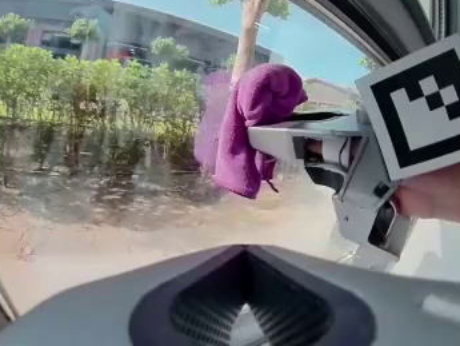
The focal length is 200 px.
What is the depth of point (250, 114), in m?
0.199
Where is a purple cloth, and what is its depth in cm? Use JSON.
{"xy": [264, 96], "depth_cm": 19.2}
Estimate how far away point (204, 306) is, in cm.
7.0
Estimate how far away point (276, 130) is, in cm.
18.5
